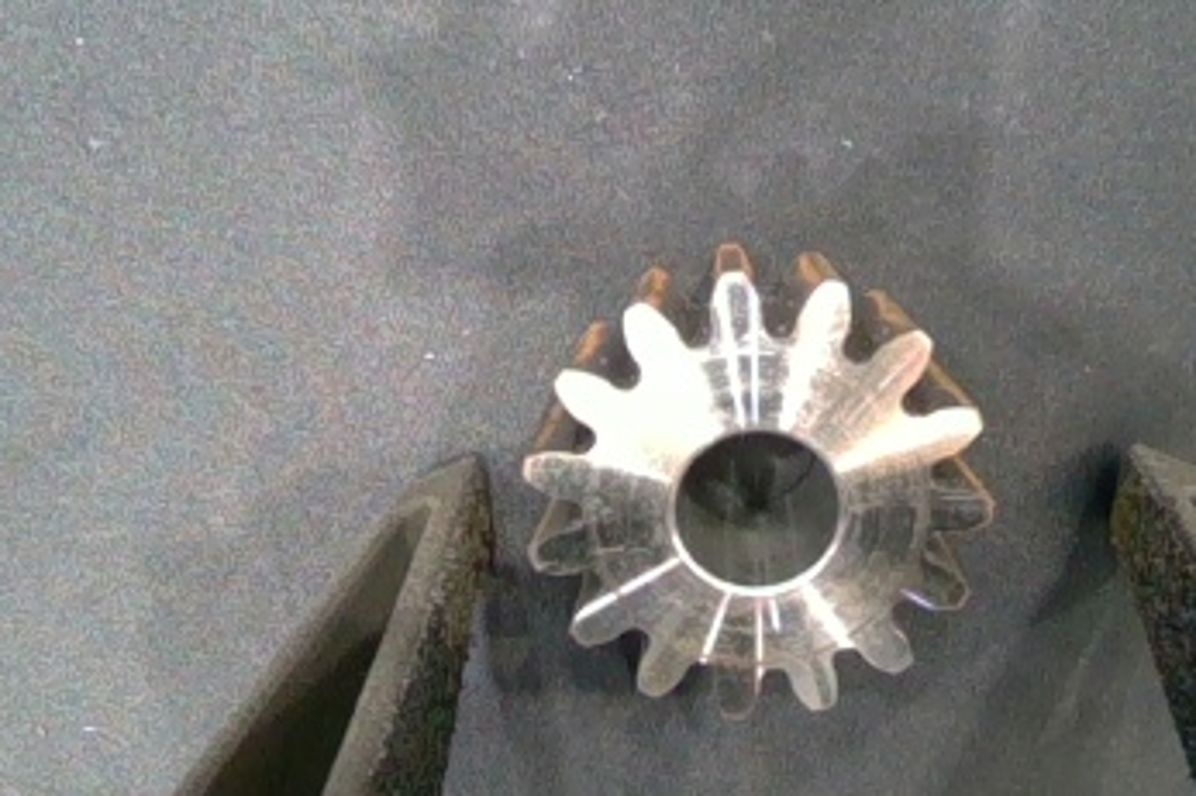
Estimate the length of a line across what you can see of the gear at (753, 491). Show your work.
Actual size ~ 4.1 cm
Edges: (632, 628), (906, 319)
Size in pixels = sqrt((906 - 632)**2 + (628 - 319)**2) = 413 px
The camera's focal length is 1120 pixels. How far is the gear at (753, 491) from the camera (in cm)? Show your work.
Distance from the camera = focal length * actual size / size in pixels = 1120 * 4.1 / 413 = 11.1 cm
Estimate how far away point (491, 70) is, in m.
0.107
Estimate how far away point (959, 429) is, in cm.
10.5
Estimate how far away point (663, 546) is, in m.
0.109
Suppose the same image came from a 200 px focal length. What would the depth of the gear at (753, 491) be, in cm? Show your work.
Distance from the camera = focal length * actual size / size in pixels = 200 * 4.1 / 413 = 2.0 cm
